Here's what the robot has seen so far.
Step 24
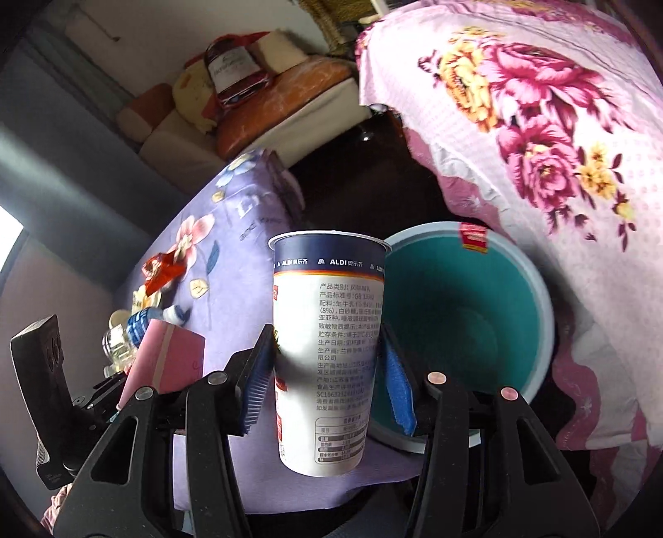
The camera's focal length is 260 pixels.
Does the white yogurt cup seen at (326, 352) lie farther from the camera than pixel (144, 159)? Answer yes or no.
no
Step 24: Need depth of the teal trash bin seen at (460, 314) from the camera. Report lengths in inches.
15.2 inches
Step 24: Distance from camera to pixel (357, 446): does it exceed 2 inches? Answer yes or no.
yes
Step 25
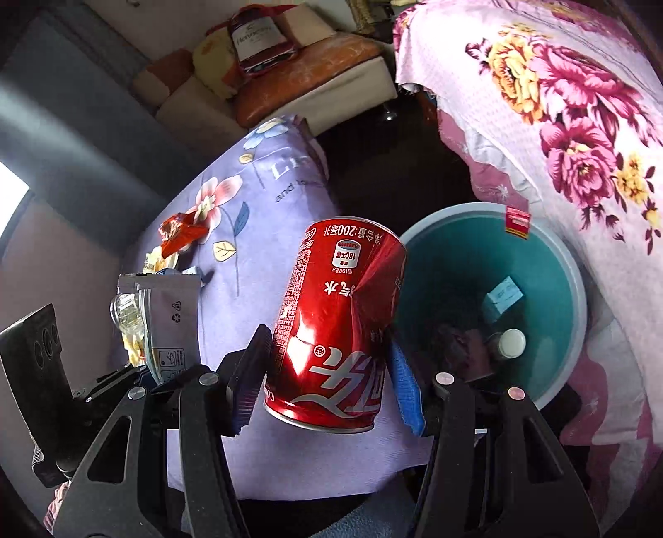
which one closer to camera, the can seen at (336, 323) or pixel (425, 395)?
pixel (425, 395)
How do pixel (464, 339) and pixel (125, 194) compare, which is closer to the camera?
pixel (464, 339)
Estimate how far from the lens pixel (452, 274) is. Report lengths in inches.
13.3 inches
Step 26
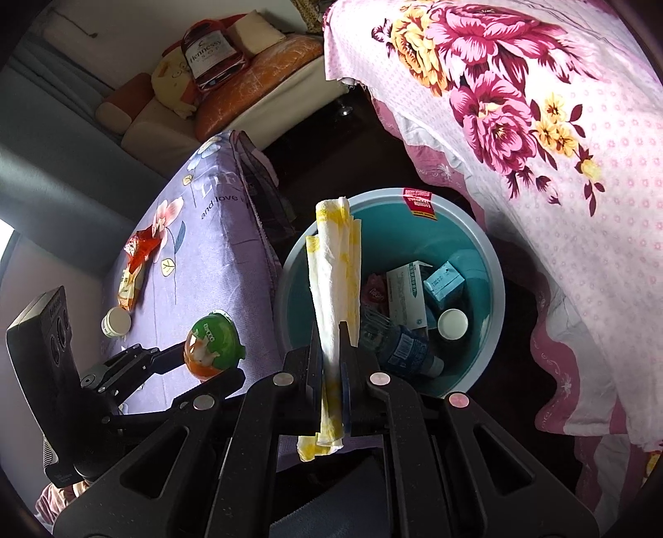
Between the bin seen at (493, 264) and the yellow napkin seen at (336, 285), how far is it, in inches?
5.7 inches
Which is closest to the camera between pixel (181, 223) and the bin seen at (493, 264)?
the bin seen at (493, 264)
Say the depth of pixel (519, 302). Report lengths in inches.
19.4 inches
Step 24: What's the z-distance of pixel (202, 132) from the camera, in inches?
40.6 inches
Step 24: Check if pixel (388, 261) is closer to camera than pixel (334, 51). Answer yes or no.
yes
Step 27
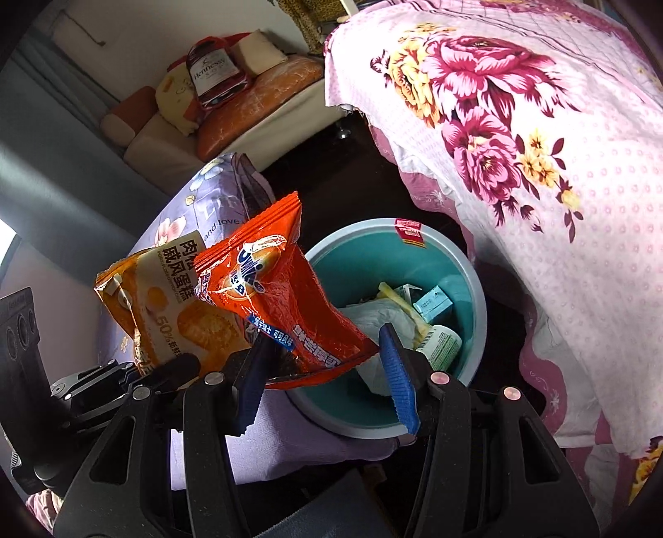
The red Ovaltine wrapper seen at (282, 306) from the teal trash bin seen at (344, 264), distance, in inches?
9.5 inches
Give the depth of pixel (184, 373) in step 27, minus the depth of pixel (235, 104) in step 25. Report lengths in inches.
-31.7 inches
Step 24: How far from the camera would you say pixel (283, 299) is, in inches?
4.3 inches
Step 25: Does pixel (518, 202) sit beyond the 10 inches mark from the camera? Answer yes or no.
yes
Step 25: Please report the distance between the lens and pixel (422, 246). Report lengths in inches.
11.0 inches
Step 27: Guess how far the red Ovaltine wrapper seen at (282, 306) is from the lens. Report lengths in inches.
3.9 inches
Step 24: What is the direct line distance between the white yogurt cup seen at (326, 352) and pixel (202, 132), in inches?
52.1 inches
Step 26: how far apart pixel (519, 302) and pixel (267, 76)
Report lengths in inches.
43.7 inches
